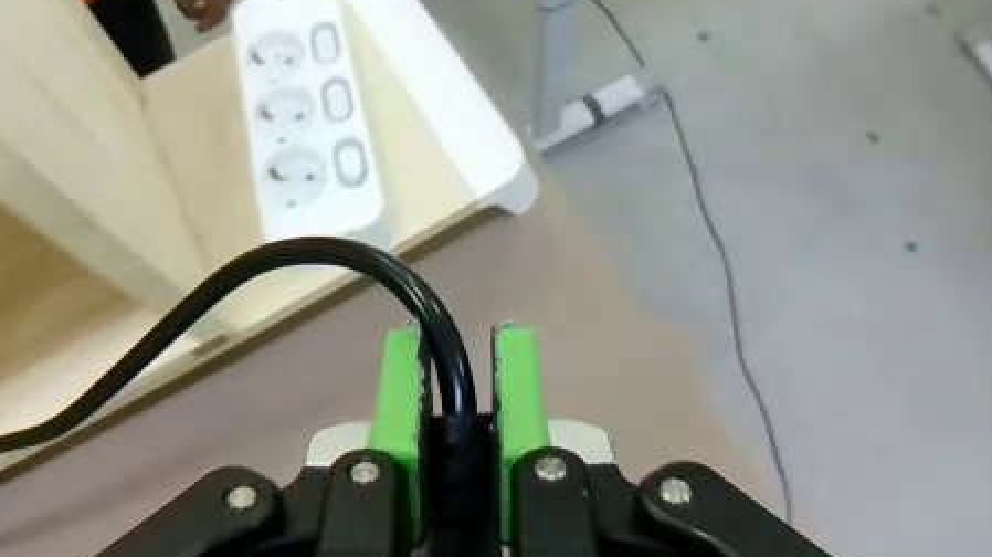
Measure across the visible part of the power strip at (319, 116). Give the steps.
Physical span ≈ 7.1 cm
Opposite edges: (247, 130), (363, 109)
Apparent span = √((363 - 247)² + (130 - 109)²) = 118 px
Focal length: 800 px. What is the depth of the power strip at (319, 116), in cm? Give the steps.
Depth = focal length × physical span / apparent span = 800 × 7.1 / 118 = 48.1 cm
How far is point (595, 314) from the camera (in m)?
0.485
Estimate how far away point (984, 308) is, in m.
1.295
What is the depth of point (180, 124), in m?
0.512
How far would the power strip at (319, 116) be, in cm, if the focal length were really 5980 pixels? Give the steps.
Depth = focal length × physical span / apparent span = 5980 × 7.1 / 118 = 359.8 cm
